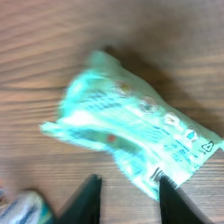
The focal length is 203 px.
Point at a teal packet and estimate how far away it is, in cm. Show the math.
Location: (131, 133)
Edge pixels: (68, 87), (191, 175)
Size in the image = √((191 − 68)² + (175 − 87)²) = 151 px
True size ≈ 11.1 cm
Depth = focal length × true size ÷ size in the image = 203 × 11.1 ÷ 151 = 14.9 cm
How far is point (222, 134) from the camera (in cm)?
16.7
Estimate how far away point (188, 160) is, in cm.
14.7
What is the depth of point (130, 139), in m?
0.140
